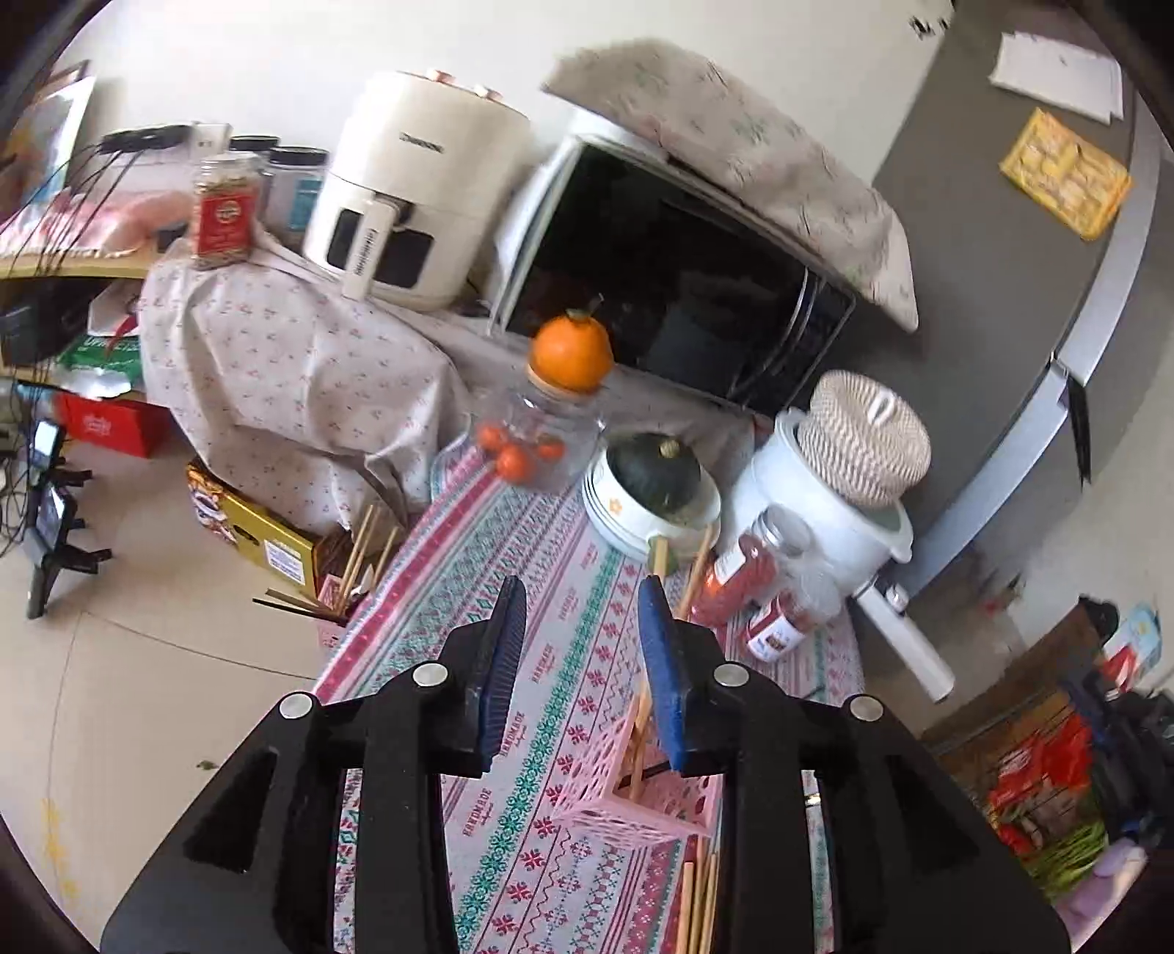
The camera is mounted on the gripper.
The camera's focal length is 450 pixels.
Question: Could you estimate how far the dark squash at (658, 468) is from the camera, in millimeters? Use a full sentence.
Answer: The camera sees the dark squash at (658, 468) at a depth of 470 mm.

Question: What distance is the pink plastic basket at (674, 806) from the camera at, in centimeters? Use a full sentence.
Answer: The z-distance from the camera to the pink plastic basket at (674, 806) is 25.4 cm.

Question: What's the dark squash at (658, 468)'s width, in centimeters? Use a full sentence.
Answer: The estimated width of the dark squash at (658, 468) is 10.0 cm.

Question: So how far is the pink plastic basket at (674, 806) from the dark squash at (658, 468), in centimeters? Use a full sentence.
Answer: The distance separating the pink plastic basket at (674, 806) and the dark squash at (658, 468) is roughly 32.5 cm.

